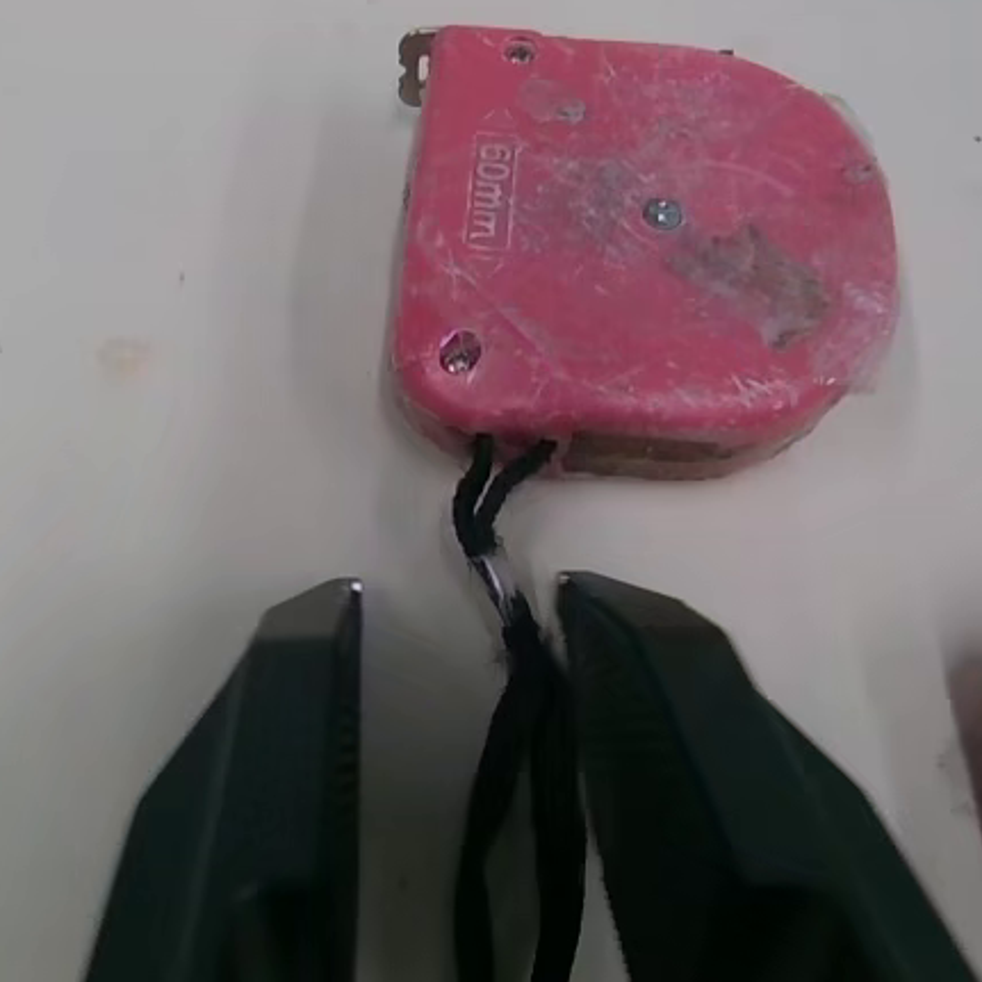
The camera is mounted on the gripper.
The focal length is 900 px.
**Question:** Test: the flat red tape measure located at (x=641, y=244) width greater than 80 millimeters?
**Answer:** no

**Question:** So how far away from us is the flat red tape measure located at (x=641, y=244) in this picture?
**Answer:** Roughly 4.1 inches from the viewpoint.

